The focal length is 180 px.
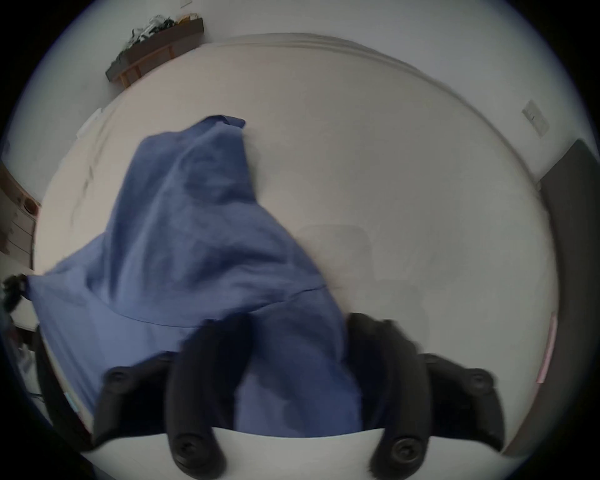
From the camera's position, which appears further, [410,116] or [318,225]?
[410,116]

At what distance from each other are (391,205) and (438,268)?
0.216ft

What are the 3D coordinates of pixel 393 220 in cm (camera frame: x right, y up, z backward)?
(7.4, 1.6, -12.8)

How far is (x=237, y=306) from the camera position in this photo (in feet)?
0.34

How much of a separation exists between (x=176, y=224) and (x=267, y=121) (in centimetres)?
14.0

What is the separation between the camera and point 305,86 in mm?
201

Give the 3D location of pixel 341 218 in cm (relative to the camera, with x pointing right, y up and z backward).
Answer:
(3.0, 1.6, -12.6)

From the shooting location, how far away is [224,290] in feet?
0.35

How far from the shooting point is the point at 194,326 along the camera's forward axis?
102 mm

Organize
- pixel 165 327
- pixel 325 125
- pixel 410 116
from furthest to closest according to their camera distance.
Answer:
pixel 410 116
pixel 325 125
pixel 165 327

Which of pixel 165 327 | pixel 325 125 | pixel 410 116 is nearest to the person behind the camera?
pixel 165 327

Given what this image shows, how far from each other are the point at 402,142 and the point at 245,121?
177 mm

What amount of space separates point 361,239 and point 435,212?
0.287 ft

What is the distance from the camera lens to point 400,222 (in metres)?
0.13

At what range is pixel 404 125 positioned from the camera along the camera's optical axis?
0.591 feet

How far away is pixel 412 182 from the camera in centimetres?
14.3

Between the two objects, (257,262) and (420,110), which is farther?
(420,110)

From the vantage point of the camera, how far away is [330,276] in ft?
0.37

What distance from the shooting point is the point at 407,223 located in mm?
127

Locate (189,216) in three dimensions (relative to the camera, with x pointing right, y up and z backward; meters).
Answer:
(-0.083, 0.018, -0.116)

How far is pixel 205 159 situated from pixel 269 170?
0.06 meters

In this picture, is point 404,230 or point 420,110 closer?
point 404,230

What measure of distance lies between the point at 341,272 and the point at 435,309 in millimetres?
85
